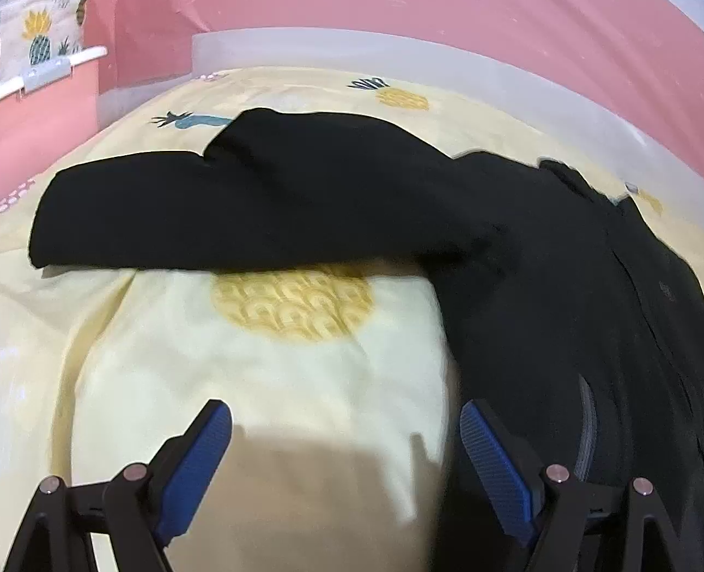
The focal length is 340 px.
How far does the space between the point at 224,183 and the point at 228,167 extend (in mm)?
21

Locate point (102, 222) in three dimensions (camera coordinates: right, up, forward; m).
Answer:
(-0.190, 0.053, 0.203)

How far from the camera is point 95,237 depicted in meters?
0.20

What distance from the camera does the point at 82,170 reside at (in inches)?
8.51

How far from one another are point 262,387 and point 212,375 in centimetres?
2.9

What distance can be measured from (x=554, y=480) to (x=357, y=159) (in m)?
0.23

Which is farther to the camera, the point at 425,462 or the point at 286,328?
the point at 286,328

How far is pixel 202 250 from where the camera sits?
21.6 centimetres

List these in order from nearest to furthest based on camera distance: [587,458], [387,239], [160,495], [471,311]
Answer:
1. [160,495]
2. [587,458]
3. [471,311]
4. [387,239]

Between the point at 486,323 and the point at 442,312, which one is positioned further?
the point at 442,312

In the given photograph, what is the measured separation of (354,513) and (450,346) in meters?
0.12

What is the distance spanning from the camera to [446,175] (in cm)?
24.3

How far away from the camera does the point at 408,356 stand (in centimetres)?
20.1

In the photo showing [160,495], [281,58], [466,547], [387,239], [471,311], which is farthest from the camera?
[281,58]

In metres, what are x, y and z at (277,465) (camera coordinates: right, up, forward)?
(-0.034, -0.082, 0.136)

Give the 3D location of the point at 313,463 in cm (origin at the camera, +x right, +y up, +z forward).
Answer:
(-1.8, -8.3, 14.1)

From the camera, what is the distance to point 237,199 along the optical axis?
23.9cm

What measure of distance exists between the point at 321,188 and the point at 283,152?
50 millimetres

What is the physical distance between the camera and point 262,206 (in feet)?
0.77

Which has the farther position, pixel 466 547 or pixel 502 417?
pixel 502 417

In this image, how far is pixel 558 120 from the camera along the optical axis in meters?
0.66

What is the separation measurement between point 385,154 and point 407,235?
0.219ft

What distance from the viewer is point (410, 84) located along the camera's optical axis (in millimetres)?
689
